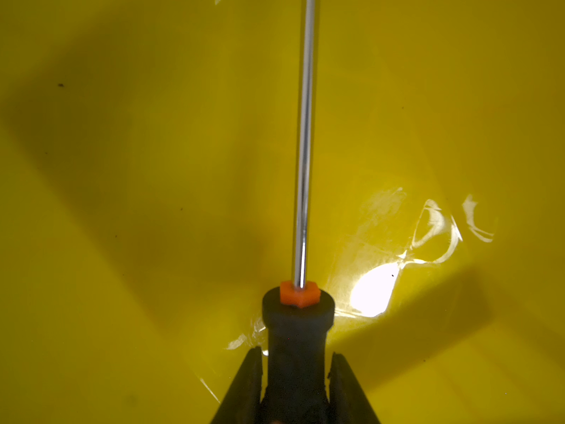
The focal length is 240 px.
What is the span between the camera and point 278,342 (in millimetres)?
75

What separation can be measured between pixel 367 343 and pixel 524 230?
0.083 metres

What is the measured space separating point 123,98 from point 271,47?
0.208 feet

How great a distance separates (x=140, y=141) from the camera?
105 mm

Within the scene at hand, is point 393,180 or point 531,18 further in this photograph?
point 393,180

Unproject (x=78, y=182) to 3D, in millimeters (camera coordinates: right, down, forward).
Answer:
(-87, -12, 107)

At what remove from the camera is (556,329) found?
0.083m

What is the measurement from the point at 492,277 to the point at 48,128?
0.199m

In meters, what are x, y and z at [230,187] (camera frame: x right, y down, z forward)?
(-0.023, -0.010, 0.107)

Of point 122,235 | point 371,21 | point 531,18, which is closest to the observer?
point 531,18

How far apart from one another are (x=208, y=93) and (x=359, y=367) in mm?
144

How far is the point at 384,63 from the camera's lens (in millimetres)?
93

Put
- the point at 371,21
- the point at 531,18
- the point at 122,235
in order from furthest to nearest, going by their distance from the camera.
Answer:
the point at 122,235 → the point at 371,21 → the point at 531,18

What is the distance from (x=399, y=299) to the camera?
4.45 inches

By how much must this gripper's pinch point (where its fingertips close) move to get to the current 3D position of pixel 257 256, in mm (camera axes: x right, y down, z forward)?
(-16, -34, 20)

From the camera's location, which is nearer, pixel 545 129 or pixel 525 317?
pixel 545 129

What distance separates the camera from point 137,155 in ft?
0.347

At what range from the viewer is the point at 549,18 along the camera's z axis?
0.062 m

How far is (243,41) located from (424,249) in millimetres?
115

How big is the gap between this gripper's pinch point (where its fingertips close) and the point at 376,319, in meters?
0.049

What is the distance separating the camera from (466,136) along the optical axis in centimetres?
8.7

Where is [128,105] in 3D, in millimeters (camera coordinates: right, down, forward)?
(-63, -41, 103)

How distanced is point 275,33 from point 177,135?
55 millimetres

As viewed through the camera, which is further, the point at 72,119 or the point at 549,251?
the point at 72,119

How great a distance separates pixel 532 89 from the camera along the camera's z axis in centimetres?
7.0

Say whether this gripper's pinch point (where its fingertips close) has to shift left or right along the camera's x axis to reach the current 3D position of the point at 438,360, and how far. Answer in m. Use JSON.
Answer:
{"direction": "right", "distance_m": 0.074}

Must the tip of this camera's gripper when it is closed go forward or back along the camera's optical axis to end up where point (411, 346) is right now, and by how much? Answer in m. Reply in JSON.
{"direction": "forward", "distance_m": 0.024}
